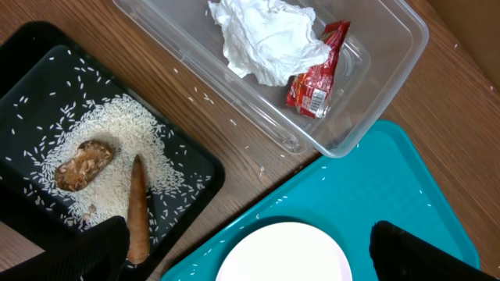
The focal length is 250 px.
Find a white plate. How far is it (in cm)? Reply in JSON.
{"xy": [289, 252], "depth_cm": 34.0}
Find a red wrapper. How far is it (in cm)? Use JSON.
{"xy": [309, 90], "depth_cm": 33.4}
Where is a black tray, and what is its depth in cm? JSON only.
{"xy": [39, 42], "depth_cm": 28.8}
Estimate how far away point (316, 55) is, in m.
0.314
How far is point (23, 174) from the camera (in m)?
0.289
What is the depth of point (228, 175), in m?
0.335
